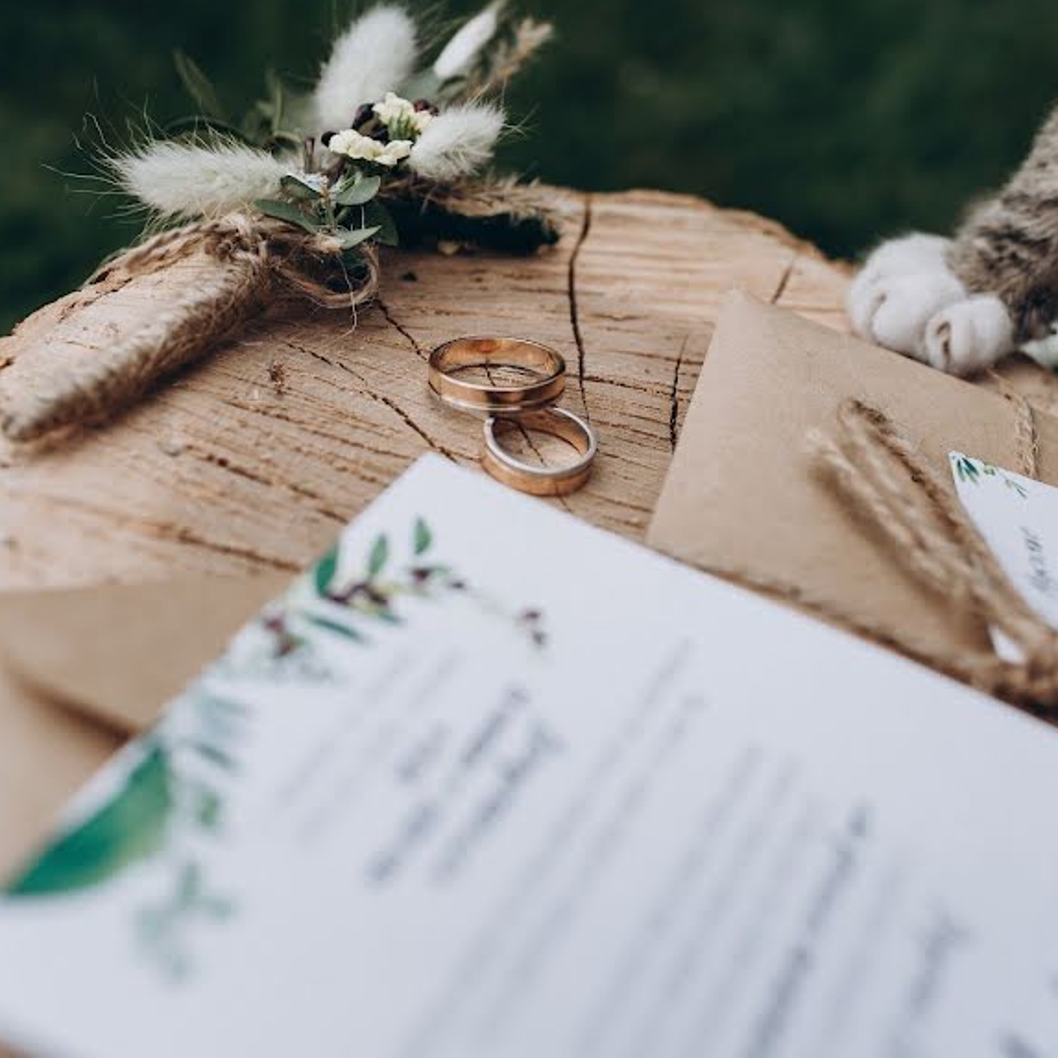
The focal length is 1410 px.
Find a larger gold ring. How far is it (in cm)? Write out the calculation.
Position in the image: (493, 390)
Edges: (431, 372), (564, 377)
Apparent size = sqrt((564 - 431)^2 + (377 - 372)^2) = 133 px
True size ≈ 2.1 cm
Depth = focal length * true size / apparent size = 1410 * 2.1 / 133 = 22.3 cm
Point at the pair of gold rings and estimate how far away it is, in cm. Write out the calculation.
Position in the image: (516, 407)
Edges: (456, 338), (580, 486)
Apparent size = sqrt((580 - 456)^2 + (486 - 338)^2) = 193 px
True size ≈ 2.9 cm
Depth = focal length * true size / apparent size = 1410 * 2.9 / 193 = 21.2 cm
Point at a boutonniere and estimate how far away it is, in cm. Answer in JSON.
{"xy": [303, 194], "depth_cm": 22.3}
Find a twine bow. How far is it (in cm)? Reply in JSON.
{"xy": [1057, 665], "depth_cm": 17.0}
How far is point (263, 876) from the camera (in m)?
0.142
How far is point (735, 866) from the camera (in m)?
0.151
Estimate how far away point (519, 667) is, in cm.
16.4
